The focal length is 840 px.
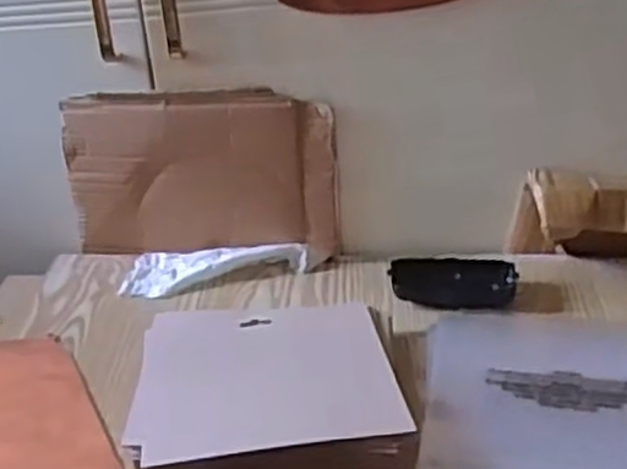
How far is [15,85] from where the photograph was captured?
1.22 metres

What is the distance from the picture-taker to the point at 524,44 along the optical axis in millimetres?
807

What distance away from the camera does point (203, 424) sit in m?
0.64

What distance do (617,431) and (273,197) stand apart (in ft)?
1.23

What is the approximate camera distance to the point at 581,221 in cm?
81.0

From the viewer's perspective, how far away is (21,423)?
0.69 m

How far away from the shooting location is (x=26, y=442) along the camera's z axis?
672 mm

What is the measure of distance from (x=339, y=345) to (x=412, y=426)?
0.10 metres

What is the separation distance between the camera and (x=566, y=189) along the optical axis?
2.649 feet

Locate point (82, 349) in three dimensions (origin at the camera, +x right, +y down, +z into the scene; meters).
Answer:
(-0.214, 0.107, 0.769)

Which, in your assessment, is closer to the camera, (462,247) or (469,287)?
(469,287)

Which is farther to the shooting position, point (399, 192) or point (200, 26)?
point (399, 192)

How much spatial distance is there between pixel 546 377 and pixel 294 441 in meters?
0.21

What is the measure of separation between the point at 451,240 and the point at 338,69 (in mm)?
215

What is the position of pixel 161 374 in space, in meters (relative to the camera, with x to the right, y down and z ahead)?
(-0.124, 0.113, 0.683)

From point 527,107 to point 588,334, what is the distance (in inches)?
8.67

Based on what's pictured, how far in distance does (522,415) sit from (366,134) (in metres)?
0.30

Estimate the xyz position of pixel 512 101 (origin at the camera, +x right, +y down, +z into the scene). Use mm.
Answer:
(189, -130, 834)

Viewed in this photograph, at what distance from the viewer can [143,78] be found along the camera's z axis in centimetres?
82.6

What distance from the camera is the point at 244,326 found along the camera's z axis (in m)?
0.74
